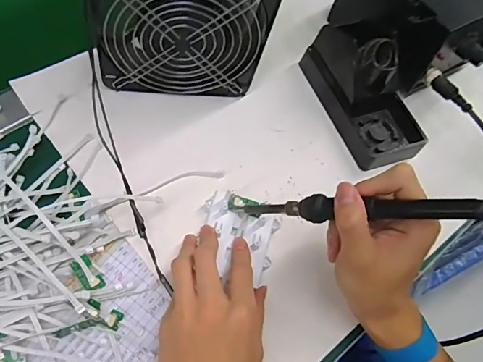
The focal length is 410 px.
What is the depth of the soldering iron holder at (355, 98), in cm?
42.1
